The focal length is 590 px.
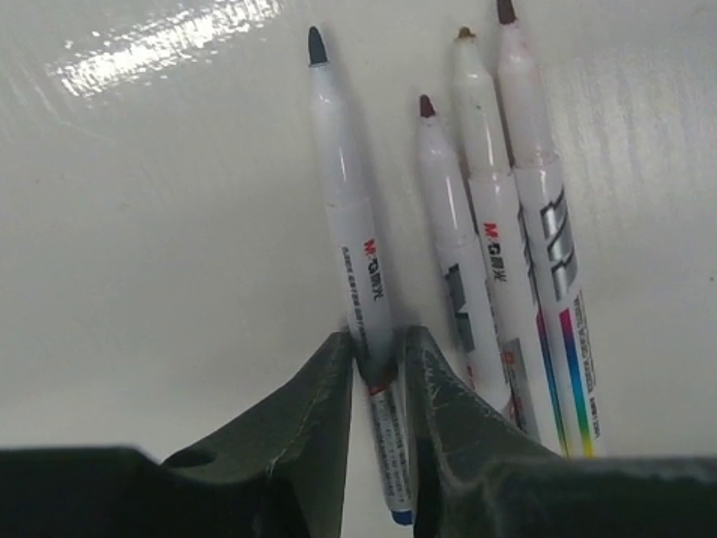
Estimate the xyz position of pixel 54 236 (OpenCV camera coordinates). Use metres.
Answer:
(-0.067, -0.007, 0.135)

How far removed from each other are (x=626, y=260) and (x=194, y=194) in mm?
96

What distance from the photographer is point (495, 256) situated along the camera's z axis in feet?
0.412

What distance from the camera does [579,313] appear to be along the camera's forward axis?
0.134 meters

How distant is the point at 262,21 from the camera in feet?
0.355

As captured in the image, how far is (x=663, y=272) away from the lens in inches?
5.06

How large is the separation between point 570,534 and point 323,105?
0.318 feet

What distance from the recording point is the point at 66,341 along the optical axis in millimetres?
150

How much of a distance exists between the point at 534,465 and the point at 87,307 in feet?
0.433

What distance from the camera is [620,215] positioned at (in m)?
0.122

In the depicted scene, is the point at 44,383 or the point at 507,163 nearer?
the point at 507,163

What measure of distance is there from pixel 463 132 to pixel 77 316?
3.95 inches

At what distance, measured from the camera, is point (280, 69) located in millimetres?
112

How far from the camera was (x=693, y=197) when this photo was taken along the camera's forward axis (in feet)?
0.390

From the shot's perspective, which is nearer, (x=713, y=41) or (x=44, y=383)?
(x=713, y=41)

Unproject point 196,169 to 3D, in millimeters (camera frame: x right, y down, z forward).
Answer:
(-34, -21, 124)

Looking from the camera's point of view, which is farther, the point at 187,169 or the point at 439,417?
the point at 187,169

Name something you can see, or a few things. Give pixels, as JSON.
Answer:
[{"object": "blue end plug", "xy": [403, 517]}]
